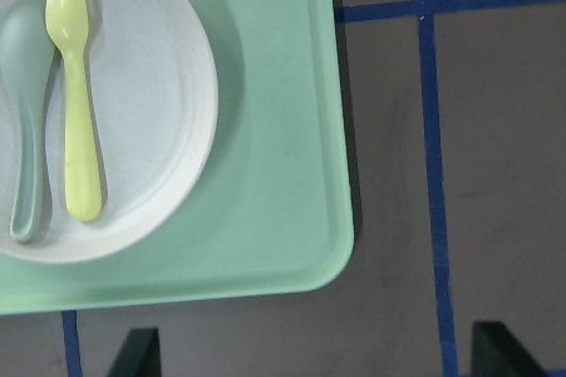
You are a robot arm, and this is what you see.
[request] How far in front of the tool tip does the fork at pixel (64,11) sit along the gripper's pointing direction, ignoring sideways offset in cm?
[reply] 20.8 centimetres along the approach axis.
[request] Which way is the plate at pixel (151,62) from the hand, and how far along each of the hand's axes in cm?
[reply] Roughly 8.9 centimetres to the left, 8.1 centimetres up and 21.6 centimetres forward.
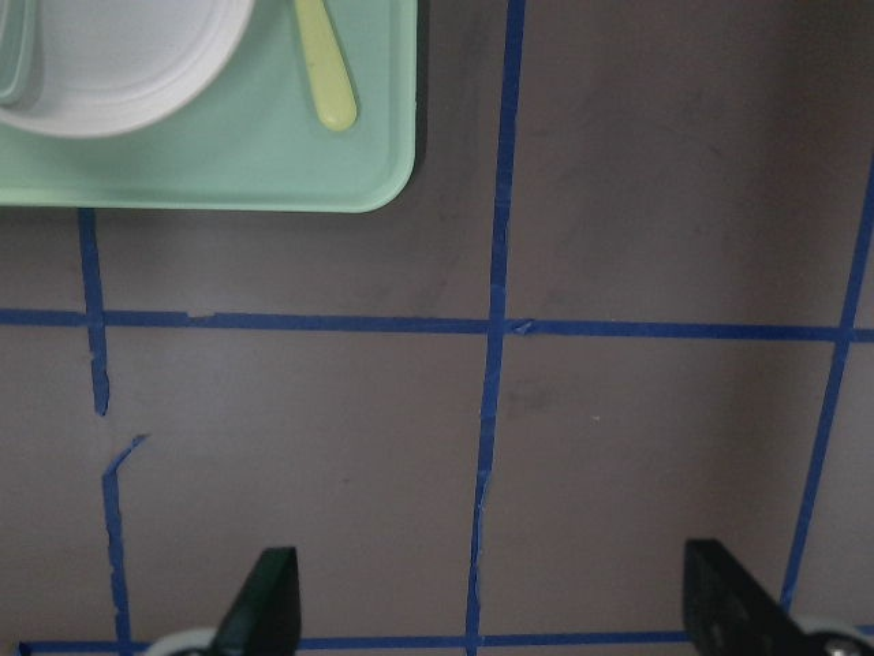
[request] How far in front of the tool tip does the plate at pixel (119,64) sit along the gripper's pointing direction, ignoring sideways offset in cm?
[reply] 20.3 centimetres along the approach axis.
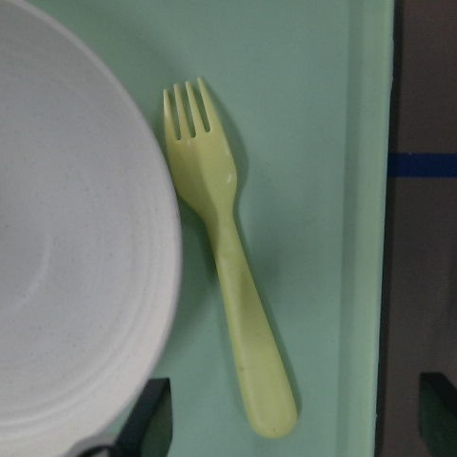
[request] How far in front of the tool tip does the fork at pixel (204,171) sit along the gripper's pointing direction, ignoring sideways offset in cm?
[reply] 2.9 centimetres along the approach axis.
